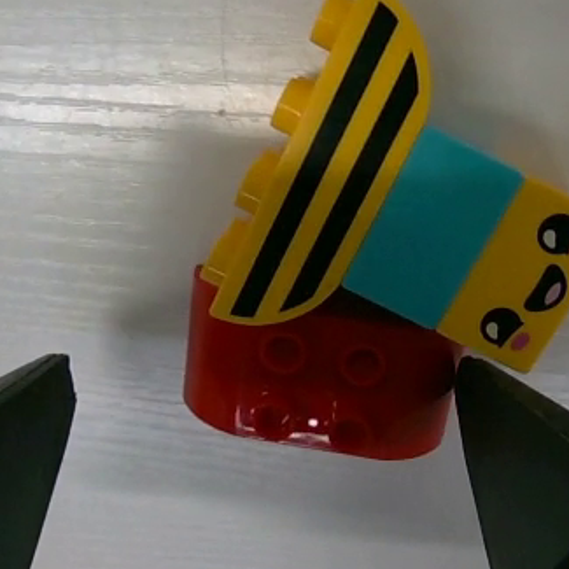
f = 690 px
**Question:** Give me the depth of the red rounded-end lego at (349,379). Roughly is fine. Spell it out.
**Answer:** fourteen centimetres

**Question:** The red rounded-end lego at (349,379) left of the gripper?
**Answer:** no

